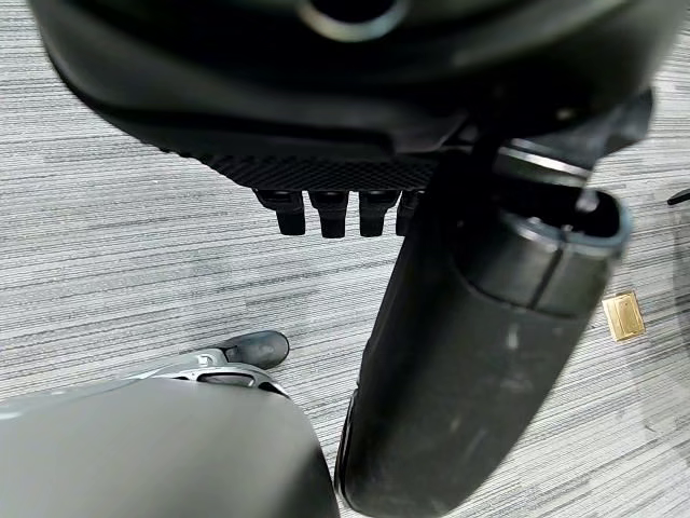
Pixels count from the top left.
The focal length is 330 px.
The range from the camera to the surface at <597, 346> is 80.2cm.
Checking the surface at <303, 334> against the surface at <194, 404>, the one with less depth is the surface at <194, 404>.
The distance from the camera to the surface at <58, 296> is 49.7cm.
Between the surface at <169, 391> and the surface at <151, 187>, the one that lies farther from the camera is the surface at <151, 187>.
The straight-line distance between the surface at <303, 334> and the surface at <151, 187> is 35.6cm.
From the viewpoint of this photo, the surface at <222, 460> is 9.0cm away.
